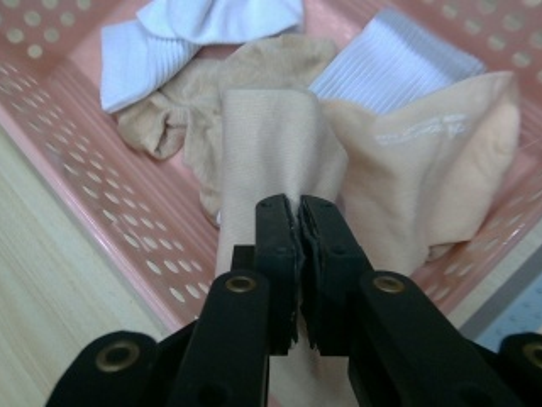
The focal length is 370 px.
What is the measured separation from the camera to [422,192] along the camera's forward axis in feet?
0.519

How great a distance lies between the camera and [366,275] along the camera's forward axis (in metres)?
0.075

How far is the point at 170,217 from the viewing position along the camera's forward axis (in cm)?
21.7

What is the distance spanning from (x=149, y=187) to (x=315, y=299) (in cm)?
16.9

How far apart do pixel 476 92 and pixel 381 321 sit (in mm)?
149

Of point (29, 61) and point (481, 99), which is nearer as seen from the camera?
point (481, 99)

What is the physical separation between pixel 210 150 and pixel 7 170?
148 mm

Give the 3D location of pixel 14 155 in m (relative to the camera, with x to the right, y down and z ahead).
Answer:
(-0.175, -0.033, 0.244)

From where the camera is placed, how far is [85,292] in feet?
0.722

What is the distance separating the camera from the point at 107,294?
218 millimetres

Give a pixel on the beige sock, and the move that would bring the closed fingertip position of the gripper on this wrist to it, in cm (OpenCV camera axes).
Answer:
[275,144], offset (-0.4, -2.7, 1.6)

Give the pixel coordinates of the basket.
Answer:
[97, 195]

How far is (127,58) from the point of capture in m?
0.227

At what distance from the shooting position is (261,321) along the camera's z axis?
62 millimetres

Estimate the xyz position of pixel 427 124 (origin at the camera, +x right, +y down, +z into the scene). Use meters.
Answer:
(0.068, -0.034, 0.162)

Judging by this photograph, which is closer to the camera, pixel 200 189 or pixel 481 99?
pixel 481 99

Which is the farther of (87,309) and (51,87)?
(51,87)

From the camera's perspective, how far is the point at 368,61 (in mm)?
206

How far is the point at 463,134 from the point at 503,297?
7.6 centimetres
